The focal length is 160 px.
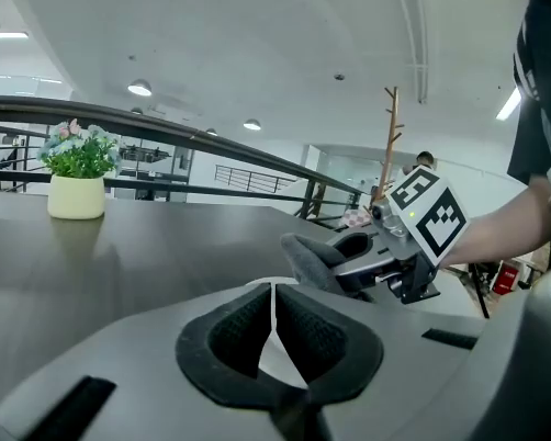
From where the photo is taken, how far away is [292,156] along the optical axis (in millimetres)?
5330

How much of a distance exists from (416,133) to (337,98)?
2.218 metres

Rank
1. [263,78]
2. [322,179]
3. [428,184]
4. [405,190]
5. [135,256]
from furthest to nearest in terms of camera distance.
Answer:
[263,78]
[322,179]
[135,256]
[405,190]
[428,184]

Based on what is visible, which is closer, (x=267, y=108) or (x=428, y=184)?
(x=428, y=184)

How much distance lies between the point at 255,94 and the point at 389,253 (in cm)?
575.1

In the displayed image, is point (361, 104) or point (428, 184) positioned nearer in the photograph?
point (428, 184)

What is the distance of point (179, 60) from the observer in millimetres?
2687

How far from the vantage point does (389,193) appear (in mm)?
192

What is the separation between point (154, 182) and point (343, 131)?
4.586 m

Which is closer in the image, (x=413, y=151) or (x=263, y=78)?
(x=413, y=151)

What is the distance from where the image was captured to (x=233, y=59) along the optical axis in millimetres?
2802

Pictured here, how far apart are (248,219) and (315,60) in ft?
13.162

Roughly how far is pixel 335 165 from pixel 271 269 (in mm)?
6347

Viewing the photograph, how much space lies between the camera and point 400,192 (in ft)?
0.561

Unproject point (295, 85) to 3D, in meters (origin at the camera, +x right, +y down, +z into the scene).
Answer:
(0.551, -3.574, 3.556)

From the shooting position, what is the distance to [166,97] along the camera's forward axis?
14.020 ft

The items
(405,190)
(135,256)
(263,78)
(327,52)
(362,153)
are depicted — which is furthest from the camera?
(362,153)

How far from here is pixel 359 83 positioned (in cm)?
290.0

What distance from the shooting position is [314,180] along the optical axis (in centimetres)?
130.4

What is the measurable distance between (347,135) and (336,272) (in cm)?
465.2

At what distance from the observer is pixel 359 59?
7.097 feet

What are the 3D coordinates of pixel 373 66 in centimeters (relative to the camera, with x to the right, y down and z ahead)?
(199.3, -302.1, 220.3)

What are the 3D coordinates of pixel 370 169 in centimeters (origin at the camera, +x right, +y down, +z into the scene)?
(321.1, -167.0, 498.9)
